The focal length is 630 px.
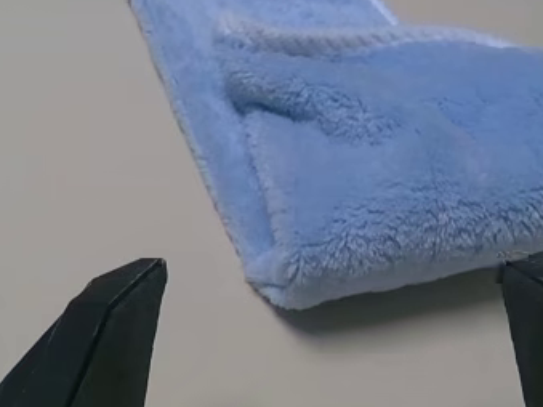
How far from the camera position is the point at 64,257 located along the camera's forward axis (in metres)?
0.19

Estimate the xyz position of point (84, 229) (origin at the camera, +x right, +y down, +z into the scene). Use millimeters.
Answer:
(-59, 9, 200)

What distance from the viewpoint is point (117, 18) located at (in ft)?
0.97

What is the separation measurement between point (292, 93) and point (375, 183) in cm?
4.0

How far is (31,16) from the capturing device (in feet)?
0.94

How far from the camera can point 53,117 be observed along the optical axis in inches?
9.34

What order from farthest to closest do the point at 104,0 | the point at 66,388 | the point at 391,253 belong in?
the point at 104,0, the point at 391,253, the point at 66,388

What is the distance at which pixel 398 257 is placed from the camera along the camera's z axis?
0.17m

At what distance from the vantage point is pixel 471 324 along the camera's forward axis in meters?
0.19

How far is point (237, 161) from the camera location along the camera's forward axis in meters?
0.20

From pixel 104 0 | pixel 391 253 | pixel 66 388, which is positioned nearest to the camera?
pixel 66 388

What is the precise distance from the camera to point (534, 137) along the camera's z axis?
183 millimetres

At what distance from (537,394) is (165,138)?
0.17 metres

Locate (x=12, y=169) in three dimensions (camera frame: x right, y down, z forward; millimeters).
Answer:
(-88, -12, 214)

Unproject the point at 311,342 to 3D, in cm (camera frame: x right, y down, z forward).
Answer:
(1.2, 4.0, 18.0)

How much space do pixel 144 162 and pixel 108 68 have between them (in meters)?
0.06

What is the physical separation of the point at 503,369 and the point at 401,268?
0.05 m

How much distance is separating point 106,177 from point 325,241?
0.09 m

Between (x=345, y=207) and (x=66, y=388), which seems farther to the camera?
(x=345, y=207)

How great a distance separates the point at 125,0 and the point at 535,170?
0.21m

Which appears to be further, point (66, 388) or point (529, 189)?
point (529, 189)

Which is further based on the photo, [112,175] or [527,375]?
[112,175]

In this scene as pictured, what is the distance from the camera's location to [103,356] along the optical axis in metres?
0.09
